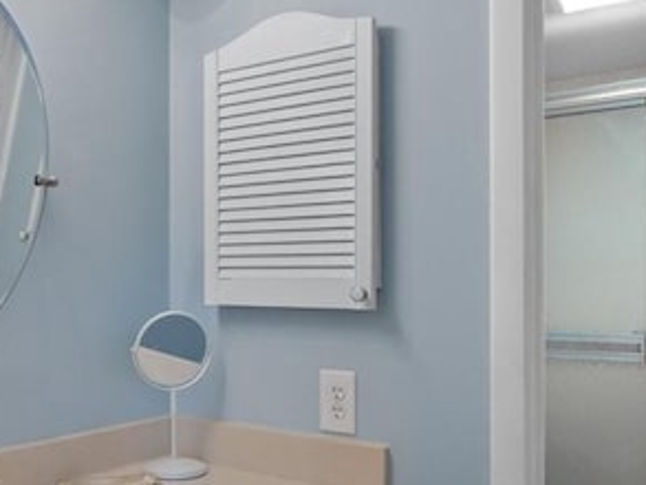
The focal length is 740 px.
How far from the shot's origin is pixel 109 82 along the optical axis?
5.26ft

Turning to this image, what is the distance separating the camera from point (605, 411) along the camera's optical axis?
2.81 m

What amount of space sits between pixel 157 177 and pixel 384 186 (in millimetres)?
559

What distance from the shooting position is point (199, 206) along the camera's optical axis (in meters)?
1.74

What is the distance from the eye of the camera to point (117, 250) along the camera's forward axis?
162 cm

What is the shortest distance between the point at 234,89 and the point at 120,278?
493 millimetres

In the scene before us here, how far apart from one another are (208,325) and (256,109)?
50cm

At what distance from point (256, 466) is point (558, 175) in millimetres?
1786

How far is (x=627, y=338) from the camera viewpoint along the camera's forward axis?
9.12ft

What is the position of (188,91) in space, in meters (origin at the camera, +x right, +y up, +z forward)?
(-0.33, 0.36, 1.76)

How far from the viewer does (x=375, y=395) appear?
151 cm

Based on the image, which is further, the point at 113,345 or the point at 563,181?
the point at 563,181

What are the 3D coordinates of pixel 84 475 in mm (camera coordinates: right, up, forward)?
(-496, -487, 1462)

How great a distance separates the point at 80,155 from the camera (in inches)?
60.2

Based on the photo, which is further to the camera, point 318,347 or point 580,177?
point 580,177

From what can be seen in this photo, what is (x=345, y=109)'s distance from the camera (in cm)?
150

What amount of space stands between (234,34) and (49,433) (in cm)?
97

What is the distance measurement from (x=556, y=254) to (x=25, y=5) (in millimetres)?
2057

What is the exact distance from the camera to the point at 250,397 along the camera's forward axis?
1.63m

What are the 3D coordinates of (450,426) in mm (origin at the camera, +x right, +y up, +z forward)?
(229, -345, 1435)

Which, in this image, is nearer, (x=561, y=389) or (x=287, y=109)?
(x=287, y=109)
